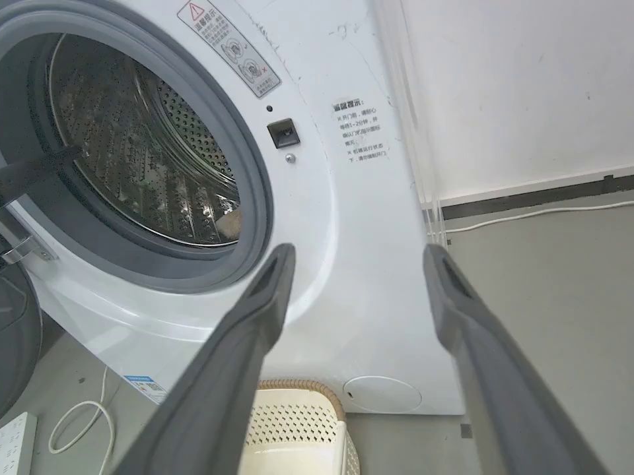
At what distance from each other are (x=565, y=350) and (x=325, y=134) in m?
0.540

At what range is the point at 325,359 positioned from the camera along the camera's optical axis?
435mm

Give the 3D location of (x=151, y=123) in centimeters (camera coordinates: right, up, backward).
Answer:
(-28.0, 19.5, -56.9)

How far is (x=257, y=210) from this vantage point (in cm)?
33.1

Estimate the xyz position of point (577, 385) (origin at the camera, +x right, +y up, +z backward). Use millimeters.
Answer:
(392, -225, -444)

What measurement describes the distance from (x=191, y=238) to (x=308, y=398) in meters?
0.307

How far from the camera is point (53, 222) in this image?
1.407ft

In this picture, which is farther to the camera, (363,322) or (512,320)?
(512,320)

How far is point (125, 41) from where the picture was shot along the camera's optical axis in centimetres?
25.6

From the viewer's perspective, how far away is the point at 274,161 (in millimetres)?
294

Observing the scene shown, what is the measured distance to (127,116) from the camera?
52.9 centimetres

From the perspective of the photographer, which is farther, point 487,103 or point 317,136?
point 487,103

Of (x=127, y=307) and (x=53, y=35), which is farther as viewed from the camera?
(x=127, y=307)

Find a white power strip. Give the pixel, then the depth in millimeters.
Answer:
(8,443), 761 millimeters

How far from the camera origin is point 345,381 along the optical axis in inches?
18.14

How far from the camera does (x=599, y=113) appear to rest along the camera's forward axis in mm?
611

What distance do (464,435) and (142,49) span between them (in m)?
0.598

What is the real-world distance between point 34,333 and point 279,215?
423 millimetres
